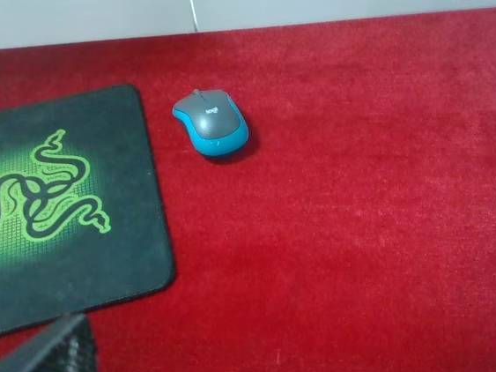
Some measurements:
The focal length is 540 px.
How much further along its pointing direction must the tool tip go to reach the level of the mouse near x=213, y=121 (centimeters)?
about 34.9 cm
If you want to line up with the mouse near x=213, y=121, is it a left or a right move?
left
